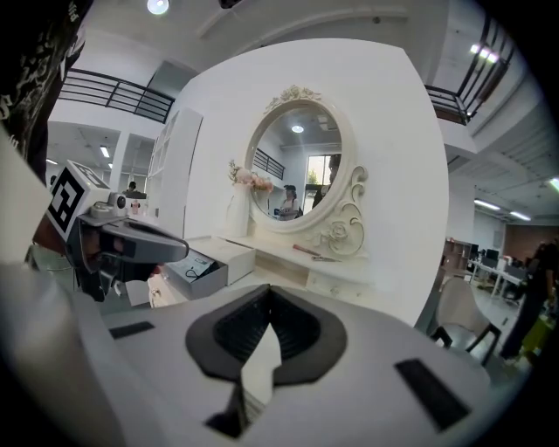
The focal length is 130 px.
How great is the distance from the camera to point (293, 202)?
55.4cm

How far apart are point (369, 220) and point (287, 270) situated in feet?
1.14

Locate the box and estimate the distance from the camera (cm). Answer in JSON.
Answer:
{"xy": [198, 268], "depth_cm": 32.9}

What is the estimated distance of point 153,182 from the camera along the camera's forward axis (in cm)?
125.0

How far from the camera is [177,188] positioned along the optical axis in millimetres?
1034

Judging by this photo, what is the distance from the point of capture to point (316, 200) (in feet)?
1.61

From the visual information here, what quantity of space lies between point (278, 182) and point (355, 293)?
1.726 feet

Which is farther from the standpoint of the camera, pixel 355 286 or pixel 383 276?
pixel 383 276

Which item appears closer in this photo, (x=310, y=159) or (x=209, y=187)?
(x=310, y=159)

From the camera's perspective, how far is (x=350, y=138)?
37.7 centimetres

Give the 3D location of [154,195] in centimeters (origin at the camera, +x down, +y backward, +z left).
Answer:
(-34.6, -124.0, 141.9)

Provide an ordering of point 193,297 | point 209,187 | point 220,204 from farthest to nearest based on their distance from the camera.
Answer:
point 209,187, point 220,204, point 193,297

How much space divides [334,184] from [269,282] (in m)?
0.39

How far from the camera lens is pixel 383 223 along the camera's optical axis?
0.36 meters

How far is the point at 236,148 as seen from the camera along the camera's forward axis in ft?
2.34

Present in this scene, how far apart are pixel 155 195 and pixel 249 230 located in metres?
1.43

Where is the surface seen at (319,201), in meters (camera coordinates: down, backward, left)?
(-0.087, -0.484, -0.176)

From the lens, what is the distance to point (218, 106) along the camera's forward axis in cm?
88.9
